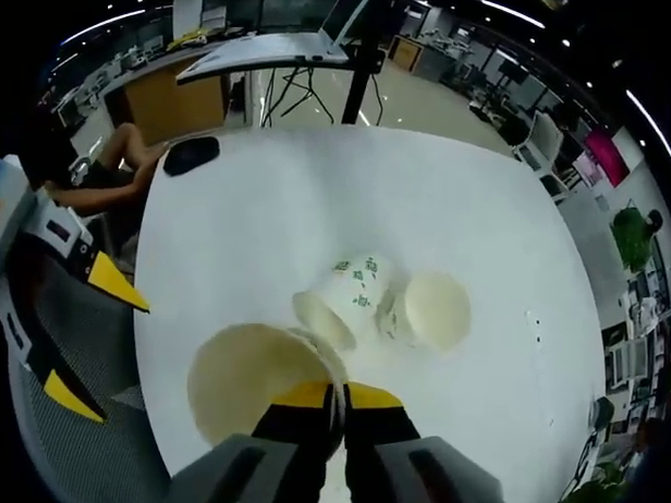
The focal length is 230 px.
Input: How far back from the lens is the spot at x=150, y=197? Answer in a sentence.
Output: Along the camera's viewing axis, the spot at x=150, y=197 is 26.3cm out.
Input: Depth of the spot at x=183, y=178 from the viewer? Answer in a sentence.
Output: The depth of the spot at x=183, y=178 is 28.9cm.
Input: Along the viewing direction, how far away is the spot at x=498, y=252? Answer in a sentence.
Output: In this image, the depth of the spot at x=498, y=252 is roughly 34.2cm.
